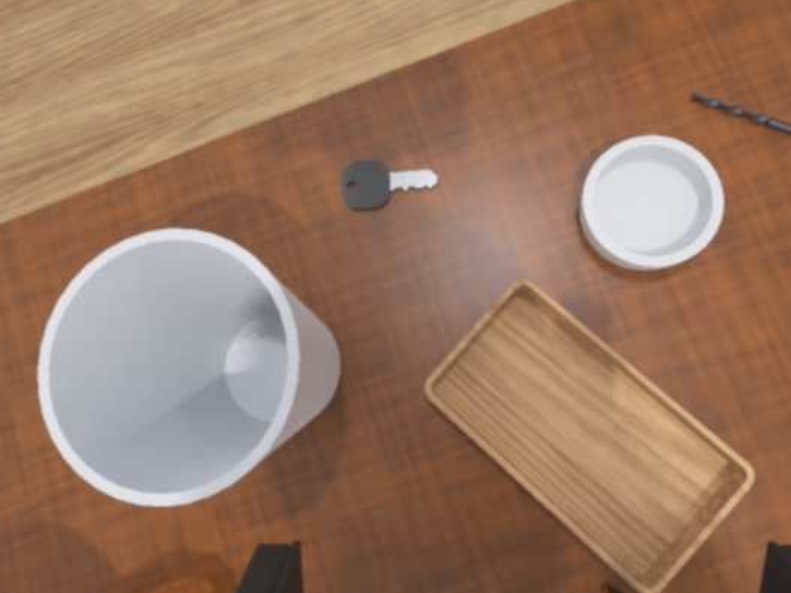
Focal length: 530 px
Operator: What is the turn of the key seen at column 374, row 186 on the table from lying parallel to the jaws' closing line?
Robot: 2°
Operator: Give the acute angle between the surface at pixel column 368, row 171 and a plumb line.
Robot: 90°
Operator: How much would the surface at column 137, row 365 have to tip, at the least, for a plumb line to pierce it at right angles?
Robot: 82°
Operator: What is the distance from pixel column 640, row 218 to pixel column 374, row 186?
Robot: 111mm
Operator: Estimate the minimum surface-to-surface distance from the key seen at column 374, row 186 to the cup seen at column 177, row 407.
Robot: 48mm
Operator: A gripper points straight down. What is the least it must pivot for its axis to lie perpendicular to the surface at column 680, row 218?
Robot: 0°
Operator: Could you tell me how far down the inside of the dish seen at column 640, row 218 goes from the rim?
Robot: 11mm
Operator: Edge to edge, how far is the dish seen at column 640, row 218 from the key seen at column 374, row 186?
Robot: 60mm
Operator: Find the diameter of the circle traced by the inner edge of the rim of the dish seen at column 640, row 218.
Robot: 44mm
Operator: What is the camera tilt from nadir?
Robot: 12°
